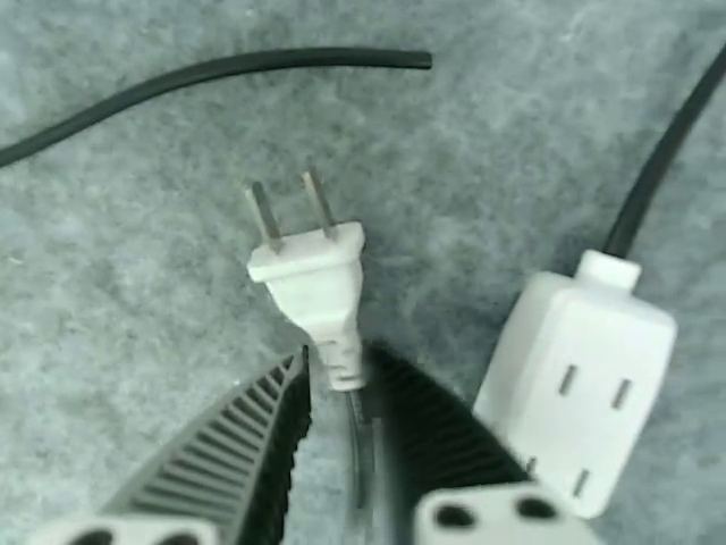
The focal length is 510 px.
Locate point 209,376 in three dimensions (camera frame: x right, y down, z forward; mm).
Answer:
(-38, 25, 127)

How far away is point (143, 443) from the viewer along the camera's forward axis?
0.13 metres

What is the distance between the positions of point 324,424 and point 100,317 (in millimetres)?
61

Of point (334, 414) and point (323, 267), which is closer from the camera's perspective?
point (323, 267)

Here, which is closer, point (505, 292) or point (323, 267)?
point (323, 267)

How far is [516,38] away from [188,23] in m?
0.07

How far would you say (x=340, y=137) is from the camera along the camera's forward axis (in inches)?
4.40

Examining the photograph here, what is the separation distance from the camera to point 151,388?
0.420 feet

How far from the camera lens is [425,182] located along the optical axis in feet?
0.37

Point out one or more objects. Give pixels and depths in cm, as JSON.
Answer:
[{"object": "white two-prong plug", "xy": [309, 276], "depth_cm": 9.8}, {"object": "white outlet socket", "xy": [573, 387], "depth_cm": 10.7}]

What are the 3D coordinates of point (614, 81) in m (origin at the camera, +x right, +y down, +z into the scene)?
(0.053, -0.040, 0.108)

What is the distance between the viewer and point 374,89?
0.11 meters

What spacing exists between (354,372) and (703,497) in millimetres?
102

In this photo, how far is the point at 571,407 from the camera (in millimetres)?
108

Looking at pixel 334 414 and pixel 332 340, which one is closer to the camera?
pixel 332 340

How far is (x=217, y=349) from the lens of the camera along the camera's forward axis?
0.410ft

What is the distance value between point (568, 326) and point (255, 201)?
0.231 feet

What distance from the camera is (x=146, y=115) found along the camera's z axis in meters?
0.11
